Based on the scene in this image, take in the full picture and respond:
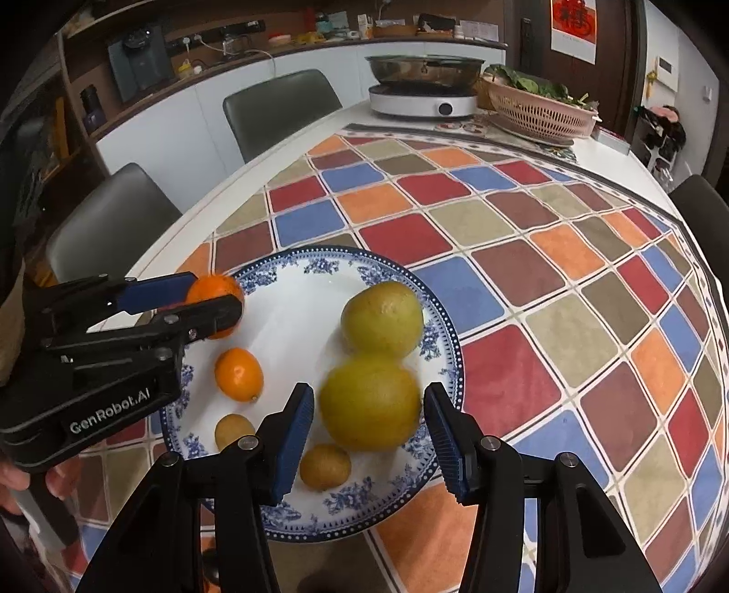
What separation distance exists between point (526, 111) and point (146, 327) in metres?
0.57

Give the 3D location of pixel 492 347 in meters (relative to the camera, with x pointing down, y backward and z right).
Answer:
(0.023, -0.178, 0.084)

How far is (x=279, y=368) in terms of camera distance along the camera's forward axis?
183mm

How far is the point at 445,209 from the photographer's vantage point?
27.3 cm

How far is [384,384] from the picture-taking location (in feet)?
0.35

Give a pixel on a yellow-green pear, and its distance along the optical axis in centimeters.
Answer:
(370, 402), 10.5 centimeters

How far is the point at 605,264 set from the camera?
0.689 ft

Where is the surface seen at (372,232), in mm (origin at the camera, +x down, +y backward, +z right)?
(-78, -260, 4)

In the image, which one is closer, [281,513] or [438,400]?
[438,400]

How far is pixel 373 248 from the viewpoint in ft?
0.81

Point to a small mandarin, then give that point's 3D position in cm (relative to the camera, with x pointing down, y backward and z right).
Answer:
[239,374], at (3.7, -15.6, -7.9)

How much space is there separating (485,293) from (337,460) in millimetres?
158

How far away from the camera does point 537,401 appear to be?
151 mm

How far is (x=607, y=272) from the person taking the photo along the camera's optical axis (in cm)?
20.4

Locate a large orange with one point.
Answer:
[214, 292]

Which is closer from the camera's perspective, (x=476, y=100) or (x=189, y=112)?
(x=476, y=100)

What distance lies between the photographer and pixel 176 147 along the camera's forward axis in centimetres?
62.1

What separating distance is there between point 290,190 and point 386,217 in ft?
0.49

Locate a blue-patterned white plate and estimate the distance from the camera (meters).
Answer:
(292, 283), 0.222 meters

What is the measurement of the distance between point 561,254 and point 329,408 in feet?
0.82
